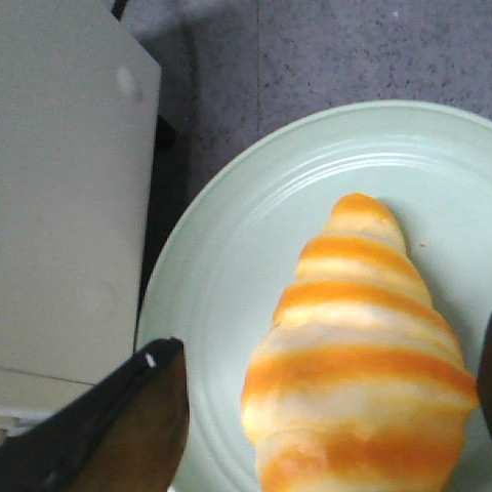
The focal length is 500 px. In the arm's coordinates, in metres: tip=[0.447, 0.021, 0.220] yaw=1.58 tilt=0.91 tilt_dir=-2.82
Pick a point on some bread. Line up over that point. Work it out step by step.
Bread: pixel (359, 359)
Where the gripper would land: (382, 400)
Offset right in the image ≈ -0.006 m
Offset up in the image ≈ 0.012 m
Image right, in the arm's axes = (cos(yaw), sin(yaw)) = (cos(1.58), sin(1.58)) = (-0.009, 1.000)
Image up, in the arm's axes = (-sin(yaw), cos(yaw)) = (-1.000, -0.009)
Move = offset right * image right + offset up * image up = -0.006 * (-0.009, 1.000) + 0.012 * (-1.000, -0.009) = (-0.012, -0.006) m
New position = tip + move = (0.447, 0.021) + (-0.012, -0.006) = (0.435, 0.015) m
Distance to move = sqrt((-0.012)^2 + (-0.006)^2) = 0.013 m
Lined up already (within 0.02 m)? 0.013 < 0.02, so yes
